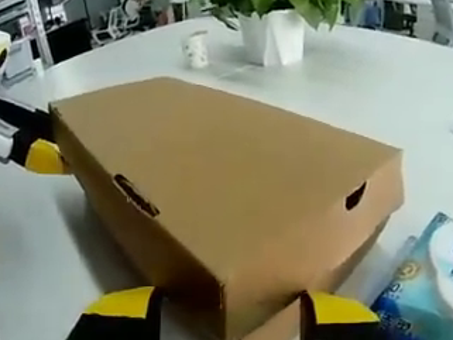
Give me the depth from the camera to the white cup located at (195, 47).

0.678 m

